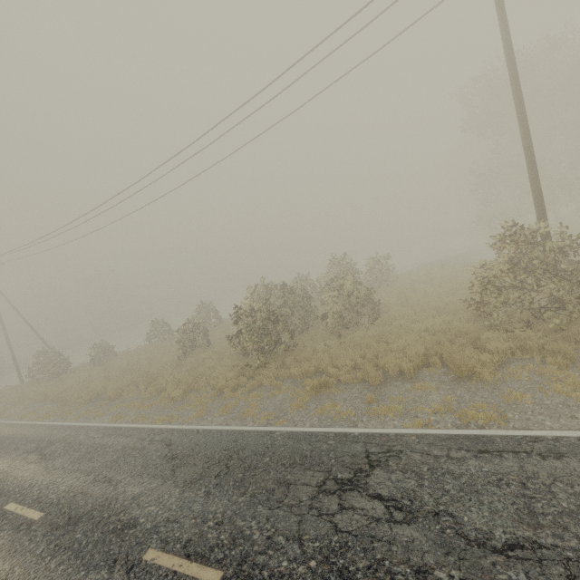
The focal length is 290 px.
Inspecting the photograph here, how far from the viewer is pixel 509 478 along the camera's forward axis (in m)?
4.64

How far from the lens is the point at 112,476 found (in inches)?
312

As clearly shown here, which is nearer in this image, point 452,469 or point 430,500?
point 430,500

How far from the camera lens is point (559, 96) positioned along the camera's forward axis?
23.7 metres

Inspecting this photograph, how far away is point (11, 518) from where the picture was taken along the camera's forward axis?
7348 mm

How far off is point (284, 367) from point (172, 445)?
18.0 ft

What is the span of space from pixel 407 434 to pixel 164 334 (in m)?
26.8

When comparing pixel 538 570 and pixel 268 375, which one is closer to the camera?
pixel 538 570

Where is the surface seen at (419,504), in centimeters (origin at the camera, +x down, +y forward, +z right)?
(342, 462, 206)

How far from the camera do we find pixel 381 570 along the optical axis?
3859 millimetres

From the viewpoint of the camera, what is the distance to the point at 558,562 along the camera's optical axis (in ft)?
11.2

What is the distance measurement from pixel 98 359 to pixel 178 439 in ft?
71.5

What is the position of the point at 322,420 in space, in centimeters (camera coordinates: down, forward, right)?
(362, 806, 89)

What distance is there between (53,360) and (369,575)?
3044cm

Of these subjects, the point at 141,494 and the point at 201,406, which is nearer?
the point at 141,494

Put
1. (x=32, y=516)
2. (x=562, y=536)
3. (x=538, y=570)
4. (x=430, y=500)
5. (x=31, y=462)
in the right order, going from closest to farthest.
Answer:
(x=538, y=570), (x=562, y=536), (x=430, y=500), (x=32, y=516), (x=31, y=462)

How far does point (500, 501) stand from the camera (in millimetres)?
4305

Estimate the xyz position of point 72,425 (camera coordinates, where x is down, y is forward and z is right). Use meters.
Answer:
(6.06, 12.97, -9.71)

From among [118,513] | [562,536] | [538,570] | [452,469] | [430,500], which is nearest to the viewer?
[538,570]

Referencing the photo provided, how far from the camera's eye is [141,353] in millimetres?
24750

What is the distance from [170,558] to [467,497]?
16.3 feet
